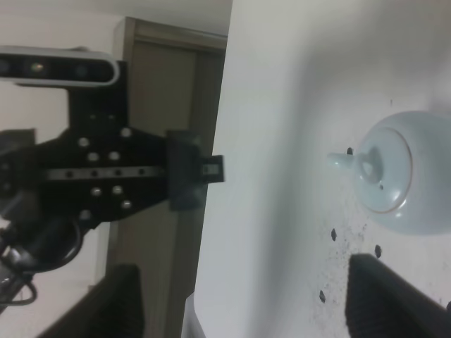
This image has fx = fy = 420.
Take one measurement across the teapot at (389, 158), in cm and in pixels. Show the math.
Actual size ~ 7.0 cm
Endpoints: (389, 116), (389, 227)
Size in pixels = 227 - 116 = 111 px
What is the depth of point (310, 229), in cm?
47.5
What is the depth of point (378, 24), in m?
0.384
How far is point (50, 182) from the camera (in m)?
0.305
